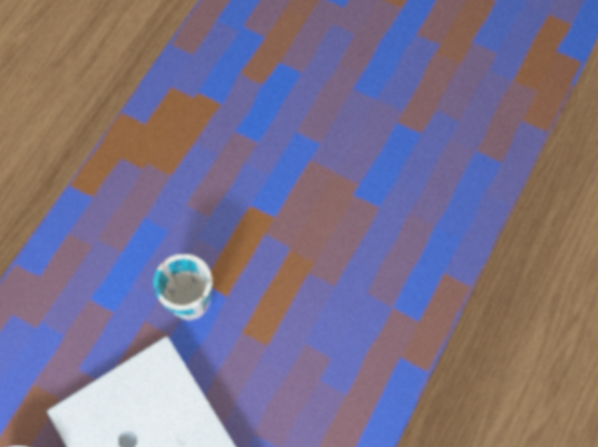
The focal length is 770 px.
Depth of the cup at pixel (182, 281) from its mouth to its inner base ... 9.6cm
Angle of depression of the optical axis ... 69 degrees
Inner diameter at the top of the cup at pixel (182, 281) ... 6.6cm
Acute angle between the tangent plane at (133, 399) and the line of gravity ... 90 degrees
